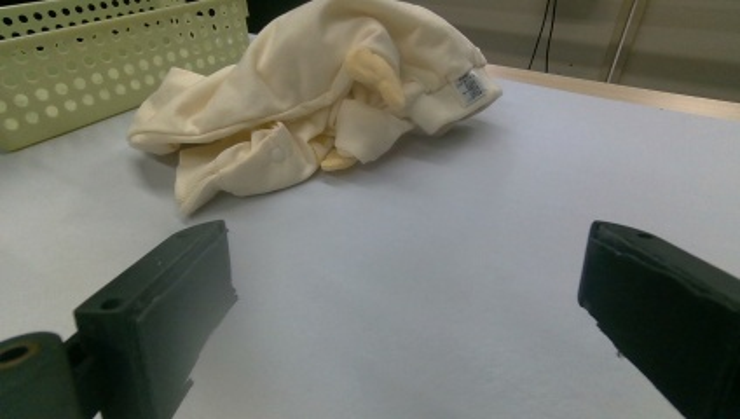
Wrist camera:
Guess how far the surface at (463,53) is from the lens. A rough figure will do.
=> 0.26 m
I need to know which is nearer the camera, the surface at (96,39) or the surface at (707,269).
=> The surface at (707,269)
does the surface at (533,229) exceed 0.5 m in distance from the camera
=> Nope
